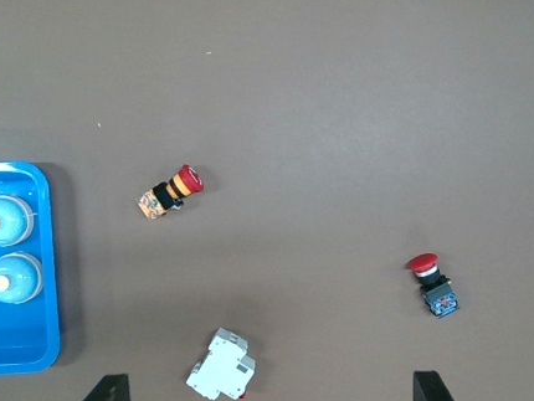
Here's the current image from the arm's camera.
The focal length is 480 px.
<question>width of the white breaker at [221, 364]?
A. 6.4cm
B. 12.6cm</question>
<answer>A</answer>
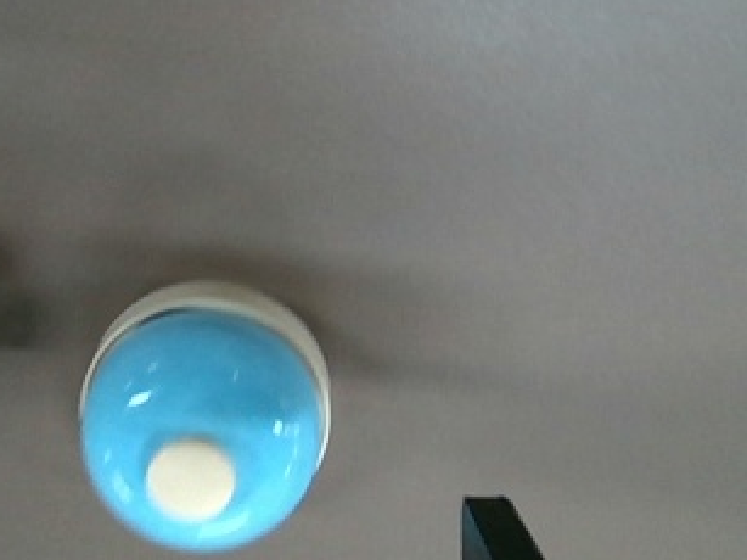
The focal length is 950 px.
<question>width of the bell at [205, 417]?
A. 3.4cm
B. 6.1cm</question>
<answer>B</answer>
